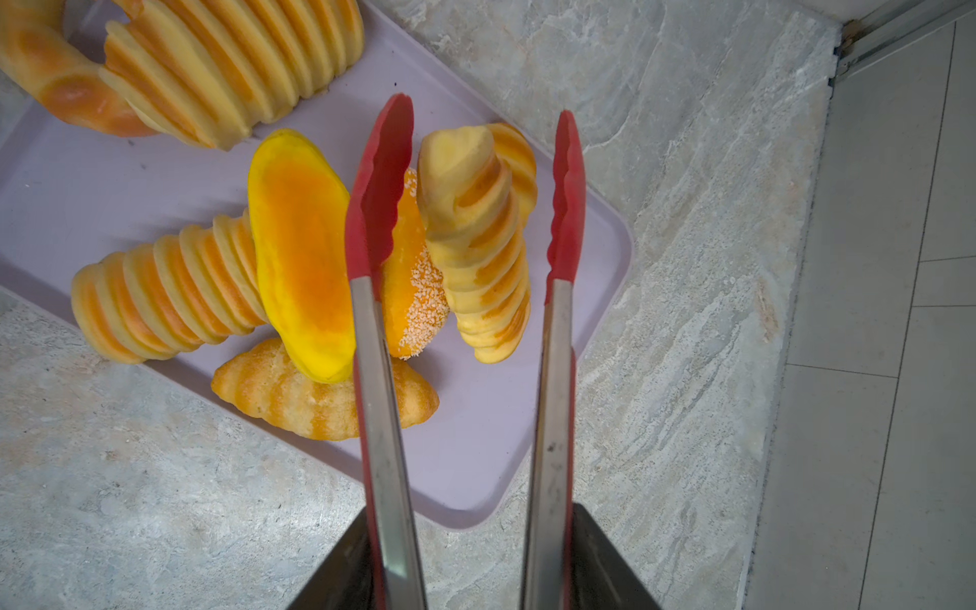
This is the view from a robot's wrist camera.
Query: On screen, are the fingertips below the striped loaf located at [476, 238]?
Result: yes
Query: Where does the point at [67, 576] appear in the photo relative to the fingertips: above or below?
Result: below
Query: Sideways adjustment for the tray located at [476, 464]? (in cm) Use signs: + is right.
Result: 0.7
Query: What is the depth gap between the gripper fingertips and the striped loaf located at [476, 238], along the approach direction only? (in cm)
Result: 9.9
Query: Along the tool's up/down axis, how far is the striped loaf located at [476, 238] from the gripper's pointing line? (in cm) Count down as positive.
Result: -5.1
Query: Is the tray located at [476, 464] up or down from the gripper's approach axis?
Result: down
